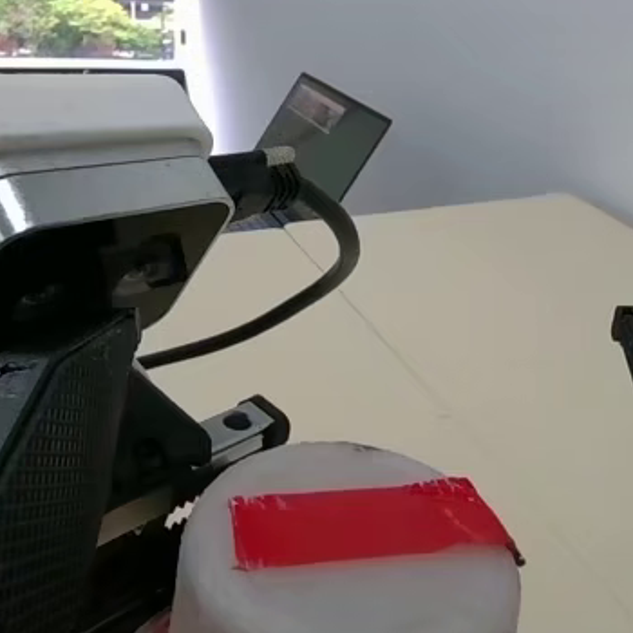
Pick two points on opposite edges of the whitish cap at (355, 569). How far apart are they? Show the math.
Actual size ≈ 4.7 cm
Opposite edges: (178, 569), (519, 569)
Size in pixels = 519 − 178 = 341 px
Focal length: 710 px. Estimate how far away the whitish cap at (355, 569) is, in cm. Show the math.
Distance = focal length × actual size ÷ size in pixels = 710 × 4.7 ÷ 341 = 9.8 cm
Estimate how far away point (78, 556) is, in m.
0.077
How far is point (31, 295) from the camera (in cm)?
10.4
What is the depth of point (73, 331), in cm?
8.8
